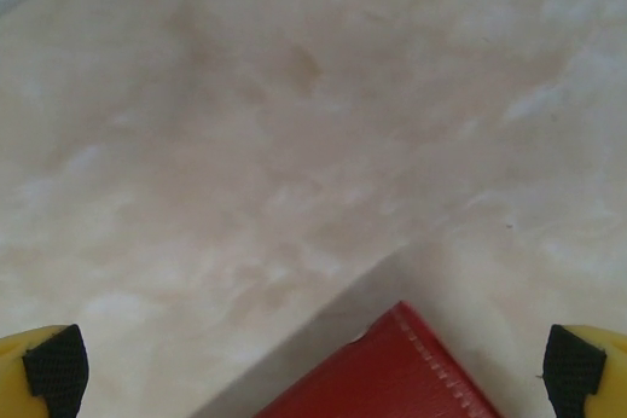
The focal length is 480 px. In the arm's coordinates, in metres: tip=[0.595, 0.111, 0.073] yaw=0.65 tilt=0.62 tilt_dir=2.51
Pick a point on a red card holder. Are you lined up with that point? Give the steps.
Red card holder: pixel (392, 394)
Spot straight below the gripper: (352, 307)
Error right in the image ≈ 0.012 m
Error up in the image ≈ -0.020 m
Image right, in the arm's axes = (cos(yaw), sin(yaw)) = (cos(0.65), sin(0.65)) = (0.796, 0.605)
Image up, in the arm's axes = (-sin(yaw), cos(yaw)) = (-0.605, 0.796)
Move = error right * image right + error up * image up = 0.012 * (0.796, 0.605) + (-0.020) * (-0.605, 0.796) = (0.022, -0.009) m
Target = tip + move = (0.595, 0.111) + (0.022, -0.009) = (0.617, 0.102) m
Length of the move = sqrt(0.022^2 + (-0.009)^2) = 0.024 m
Lined up (within 0.02 m)? 0.024 >= 0.02, so no
